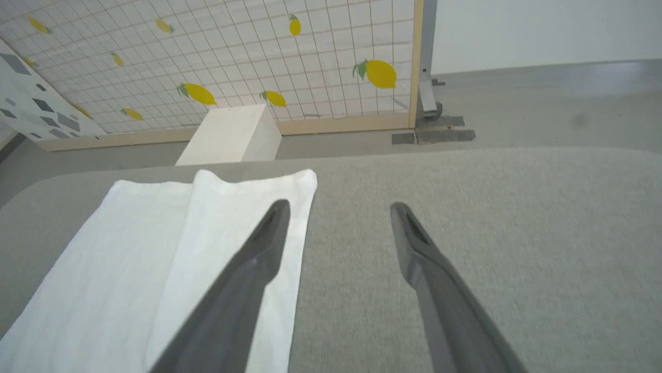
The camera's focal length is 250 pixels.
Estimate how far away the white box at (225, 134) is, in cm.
80.8
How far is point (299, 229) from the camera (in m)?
0.259
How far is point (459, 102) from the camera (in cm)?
86.8
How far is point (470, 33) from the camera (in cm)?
76.0
